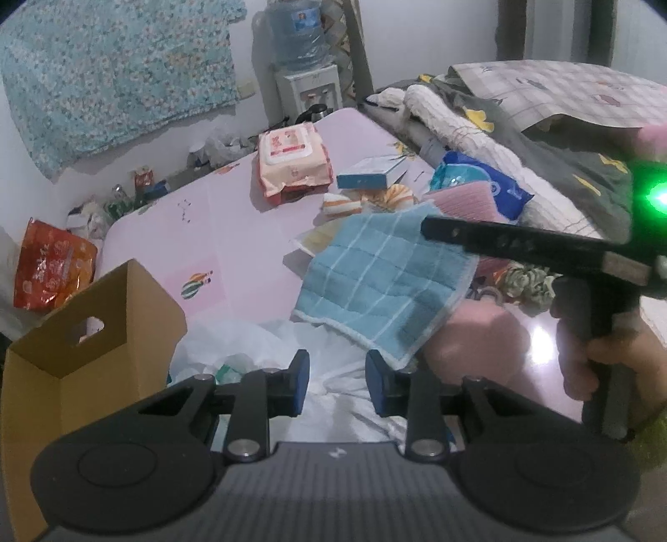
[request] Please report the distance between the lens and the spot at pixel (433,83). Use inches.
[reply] 21.4 inches
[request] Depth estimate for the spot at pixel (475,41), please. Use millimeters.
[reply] 1569 millimeters
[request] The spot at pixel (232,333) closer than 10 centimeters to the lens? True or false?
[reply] false
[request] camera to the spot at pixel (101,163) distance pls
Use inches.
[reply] 50.0 inches
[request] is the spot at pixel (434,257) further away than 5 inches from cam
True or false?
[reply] true
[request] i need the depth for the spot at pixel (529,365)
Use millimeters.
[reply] 269 millimeters
